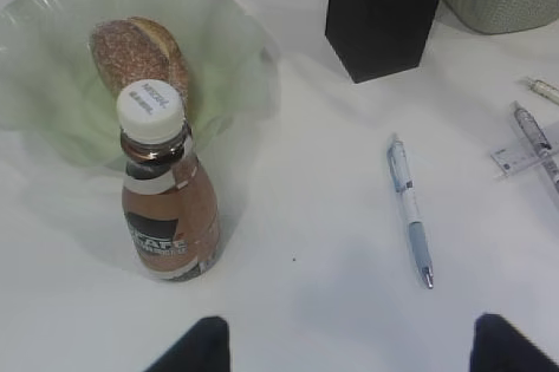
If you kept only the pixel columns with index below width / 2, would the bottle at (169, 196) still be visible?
yes

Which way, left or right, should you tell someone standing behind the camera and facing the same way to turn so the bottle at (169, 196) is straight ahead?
left

